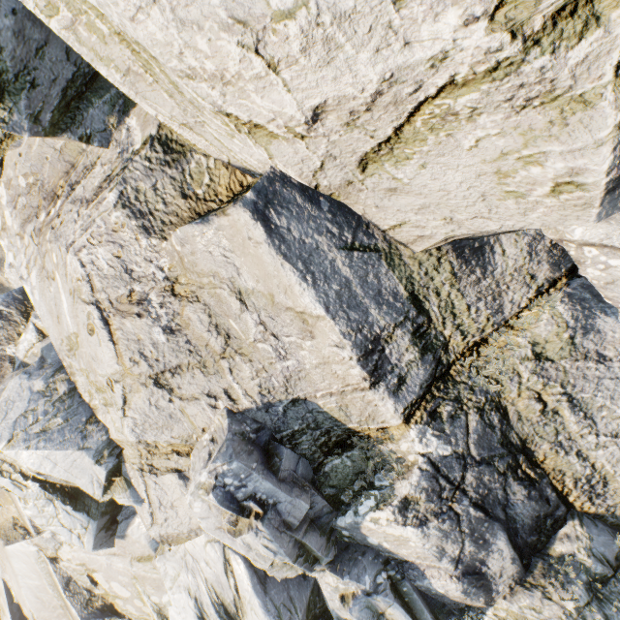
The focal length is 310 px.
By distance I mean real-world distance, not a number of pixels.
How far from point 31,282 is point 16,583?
1328 centimetres

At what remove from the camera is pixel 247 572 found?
315 inches

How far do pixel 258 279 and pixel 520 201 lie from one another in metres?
4.27

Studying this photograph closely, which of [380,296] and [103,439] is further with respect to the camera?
[103,439]

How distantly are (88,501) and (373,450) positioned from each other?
9.05 metres

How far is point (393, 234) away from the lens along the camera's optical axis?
5719 millimetres

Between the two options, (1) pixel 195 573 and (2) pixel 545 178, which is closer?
(2) pixel 545 178

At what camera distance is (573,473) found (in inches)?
271

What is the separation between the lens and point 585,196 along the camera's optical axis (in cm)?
356

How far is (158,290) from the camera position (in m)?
7.00

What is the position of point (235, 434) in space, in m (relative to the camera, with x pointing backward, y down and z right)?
(-6.91, 2.78, -1.65)

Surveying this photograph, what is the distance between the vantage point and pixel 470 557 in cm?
689

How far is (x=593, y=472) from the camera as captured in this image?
6.81 m

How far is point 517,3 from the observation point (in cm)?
247

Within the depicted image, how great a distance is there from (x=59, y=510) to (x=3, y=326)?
628cm

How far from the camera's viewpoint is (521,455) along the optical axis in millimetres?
6820

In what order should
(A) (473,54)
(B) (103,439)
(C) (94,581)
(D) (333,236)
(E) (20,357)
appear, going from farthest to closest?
(C) (94,581)
(E) (20,357)
(B) (103,439)
(D) (333,236)
(A) (473,54)

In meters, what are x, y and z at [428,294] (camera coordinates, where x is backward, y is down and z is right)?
(-6.07, -0.31, 2.32)

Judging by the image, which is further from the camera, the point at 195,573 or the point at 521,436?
the point at 195,573

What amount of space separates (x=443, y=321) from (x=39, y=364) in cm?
1208

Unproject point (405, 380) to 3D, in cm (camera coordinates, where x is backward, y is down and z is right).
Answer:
(-620, 140, 191)

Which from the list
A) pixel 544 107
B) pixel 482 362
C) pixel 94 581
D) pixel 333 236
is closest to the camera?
pixel 544 107

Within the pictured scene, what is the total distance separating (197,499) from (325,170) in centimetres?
696
